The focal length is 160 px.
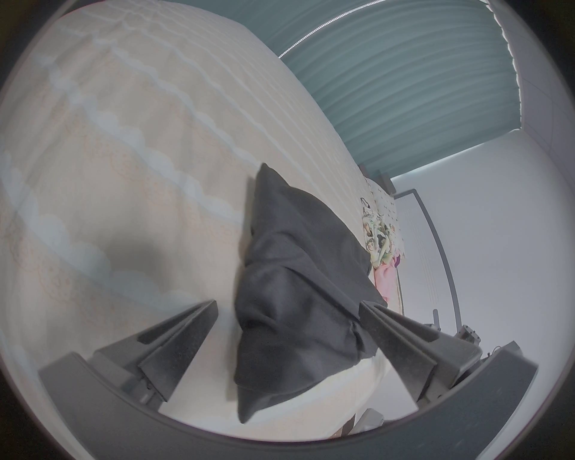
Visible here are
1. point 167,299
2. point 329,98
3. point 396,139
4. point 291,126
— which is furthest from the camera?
point 396,139

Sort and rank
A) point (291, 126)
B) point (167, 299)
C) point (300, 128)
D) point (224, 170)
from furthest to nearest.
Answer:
point (300, 128), point (291, 126), point (224, 170), point (167, 299)

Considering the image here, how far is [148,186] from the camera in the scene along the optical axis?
0.08 m

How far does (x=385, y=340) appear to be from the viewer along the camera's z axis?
6.1cm

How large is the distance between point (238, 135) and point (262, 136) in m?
0.05

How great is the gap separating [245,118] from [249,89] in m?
0.10

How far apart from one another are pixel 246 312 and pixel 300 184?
0.633 ft

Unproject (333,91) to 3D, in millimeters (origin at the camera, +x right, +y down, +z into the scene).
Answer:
(395, -1172, 1015)

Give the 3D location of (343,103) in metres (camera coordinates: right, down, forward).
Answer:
(0.502, -1.110, 1.085)

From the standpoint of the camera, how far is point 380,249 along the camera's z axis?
48.2 centimetres

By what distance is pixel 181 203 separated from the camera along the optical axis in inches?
3.63

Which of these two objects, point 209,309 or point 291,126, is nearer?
point 209,309

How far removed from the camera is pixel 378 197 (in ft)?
3.87

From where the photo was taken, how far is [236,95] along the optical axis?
17.5cm

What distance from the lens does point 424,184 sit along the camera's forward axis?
1.27 m

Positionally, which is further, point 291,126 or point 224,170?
point 291,126

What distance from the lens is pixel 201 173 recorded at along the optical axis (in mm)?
110

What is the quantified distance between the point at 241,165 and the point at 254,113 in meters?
0.12

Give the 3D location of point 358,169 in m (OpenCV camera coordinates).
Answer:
(0.572, -0.480, 1.128)

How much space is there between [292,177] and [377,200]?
1213 mm

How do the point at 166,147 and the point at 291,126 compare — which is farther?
the point at 291,126

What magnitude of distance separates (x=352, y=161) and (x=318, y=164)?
89.6cm

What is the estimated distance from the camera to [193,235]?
94 mm
